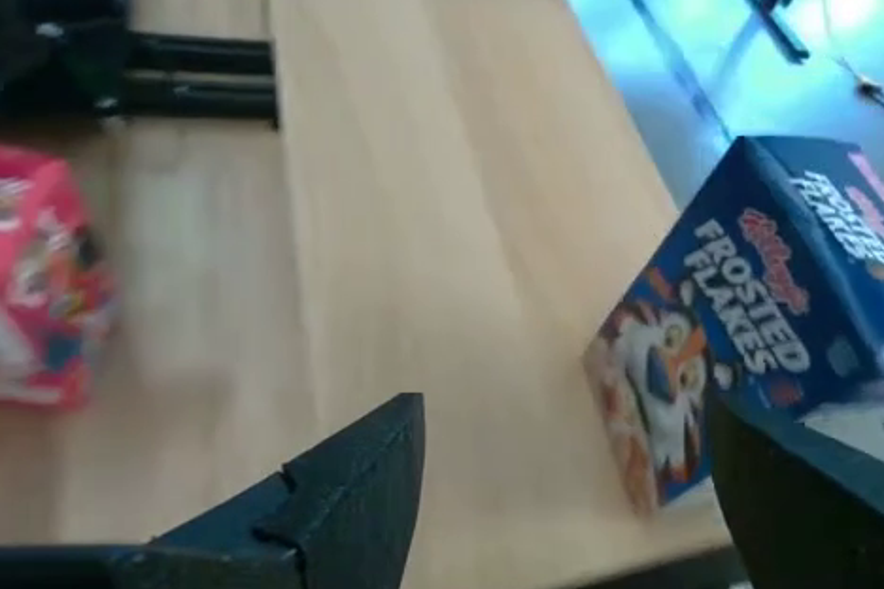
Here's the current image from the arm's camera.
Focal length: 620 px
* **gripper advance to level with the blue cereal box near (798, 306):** 1.8 in
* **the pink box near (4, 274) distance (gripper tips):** 10.1 in
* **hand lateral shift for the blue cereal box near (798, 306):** 2.3 in right
